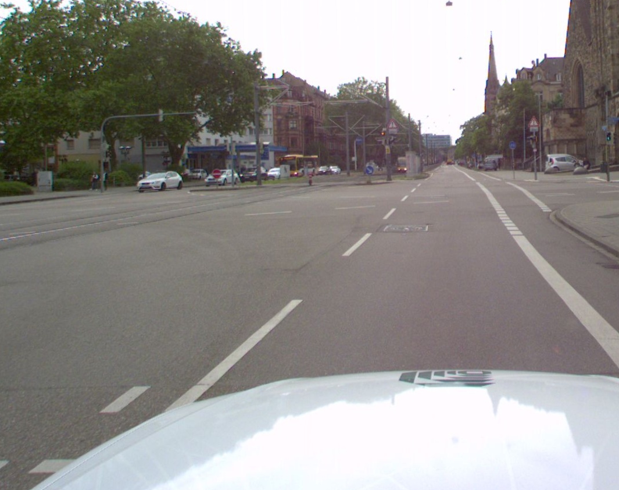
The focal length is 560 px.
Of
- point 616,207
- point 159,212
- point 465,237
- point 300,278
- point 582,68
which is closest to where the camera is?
point 300,278

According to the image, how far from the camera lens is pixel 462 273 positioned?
7837 mm

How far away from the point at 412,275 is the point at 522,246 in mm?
3287

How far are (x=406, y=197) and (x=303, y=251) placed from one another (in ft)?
43.1

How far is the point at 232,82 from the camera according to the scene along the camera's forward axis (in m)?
70.6

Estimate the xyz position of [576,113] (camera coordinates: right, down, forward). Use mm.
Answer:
(29152, -13822, 55722)

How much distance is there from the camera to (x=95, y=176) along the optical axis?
49.5 m

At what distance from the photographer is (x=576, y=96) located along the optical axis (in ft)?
201

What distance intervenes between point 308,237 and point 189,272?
3.90m

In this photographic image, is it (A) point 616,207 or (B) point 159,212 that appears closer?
(A) point 616,207

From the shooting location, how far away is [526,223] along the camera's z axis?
1317cm

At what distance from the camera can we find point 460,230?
12.5m

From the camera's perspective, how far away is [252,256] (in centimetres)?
997

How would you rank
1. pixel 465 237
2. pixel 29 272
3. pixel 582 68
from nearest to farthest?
pixel 29 272 < pixel 465 237 < pixel 582 68

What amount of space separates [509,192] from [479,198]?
3.08 metres

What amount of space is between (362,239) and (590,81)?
5263 centimetres

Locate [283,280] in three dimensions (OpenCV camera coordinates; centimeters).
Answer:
(-26, 44, 805)

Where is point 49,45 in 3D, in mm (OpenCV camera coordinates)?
(-27684, -22038, 67588)

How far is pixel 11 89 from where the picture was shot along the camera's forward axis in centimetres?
6812

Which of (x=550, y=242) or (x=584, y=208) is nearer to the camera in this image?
(x=550, y=242)

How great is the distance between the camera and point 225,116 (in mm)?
68916

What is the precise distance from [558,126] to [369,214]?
4854 cm

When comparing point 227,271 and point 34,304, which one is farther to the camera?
point 227,271
